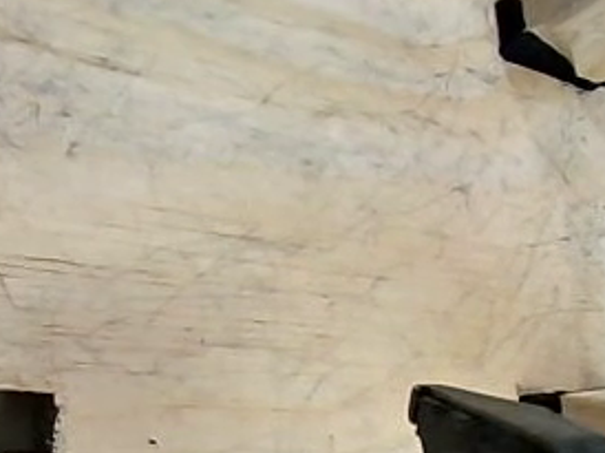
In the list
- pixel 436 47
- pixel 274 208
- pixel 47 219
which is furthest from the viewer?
pixel 436 47

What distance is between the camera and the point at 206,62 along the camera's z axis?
12.4 centimetres

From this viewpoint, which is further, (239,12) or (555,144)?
(555,144)

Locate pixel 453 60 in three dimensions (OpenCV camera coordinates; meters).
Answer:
(0.031, -0.034, 0.160)

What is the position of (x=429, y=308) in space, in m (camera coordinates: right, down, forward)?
(0.025, 0.017, 0.139)

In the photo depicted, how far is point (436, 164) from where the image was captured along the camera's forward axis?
15.0 cm

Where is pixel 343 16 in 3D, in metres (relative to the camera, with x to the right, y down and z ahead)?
(0.007, -0.040, 0.145)

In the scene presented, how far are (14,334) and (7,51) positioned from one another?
4.4cm

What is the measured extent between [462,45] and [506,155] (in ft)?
0.084

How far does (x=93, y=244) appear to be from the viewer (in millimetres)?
103

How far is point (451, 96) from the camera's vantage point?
15.7cm

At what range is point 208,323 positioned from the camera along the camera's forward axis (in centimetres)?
11.1

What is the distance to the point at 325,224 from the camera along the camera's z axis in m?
0.130

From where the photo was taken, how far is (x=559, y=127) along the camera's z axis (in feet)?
0.576

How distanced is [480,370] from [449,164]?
4.3 centimetres

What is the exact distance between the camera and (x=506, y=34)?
169mm

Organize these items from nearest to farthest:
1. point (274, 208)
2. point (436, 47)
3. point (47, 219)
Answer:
point (47, 219) → point (274, 208) → point (436, 47)

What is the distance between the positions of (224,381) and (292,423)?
0.015 meters

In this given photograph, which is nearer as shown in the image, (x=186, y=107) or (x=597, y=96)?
(x=186, y=107)

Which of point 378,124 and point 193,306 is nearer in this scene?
point 193,306

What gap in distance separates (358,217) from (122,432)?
6.3 centimetres

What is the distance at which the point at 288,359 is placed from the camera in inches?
4.65
